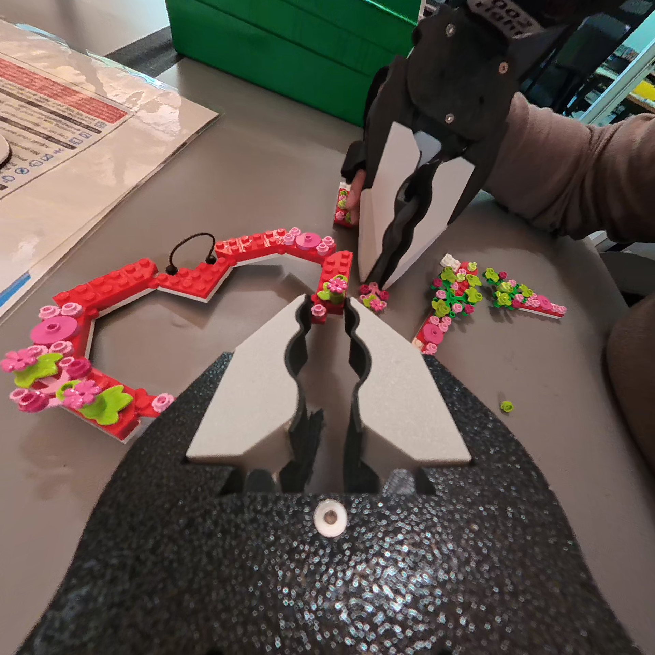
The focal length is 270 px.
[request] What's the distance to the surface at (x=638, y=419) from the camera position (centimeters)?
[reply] about 21.1 cm
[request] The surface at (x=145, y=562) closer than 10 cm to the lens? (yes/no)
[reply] yes
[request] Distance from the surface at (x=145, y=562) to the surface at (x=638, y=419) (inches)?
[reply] about 12.5 in
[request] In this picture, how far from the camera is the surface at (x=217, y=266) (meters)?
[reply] about 0.165 m
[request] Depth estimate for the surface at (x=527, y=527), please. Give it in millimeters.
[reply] about 52 mm
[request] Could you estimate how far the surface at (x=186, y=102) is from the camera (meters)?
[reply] about 0.264 m
